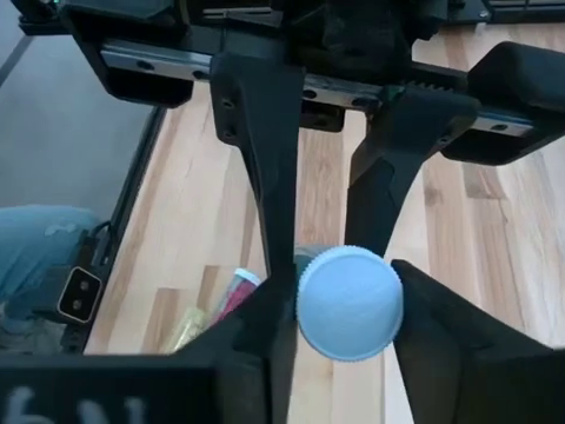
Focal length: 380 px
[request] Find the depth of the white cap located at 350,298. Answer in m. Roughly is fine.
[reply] The distance between the lens and the white cap located at 350,298 is 0.09 metres.
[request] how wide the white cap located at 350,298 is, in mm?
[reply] A gripper closing on the white cap located at 350,298 needs an opening of about 25 millimetres.
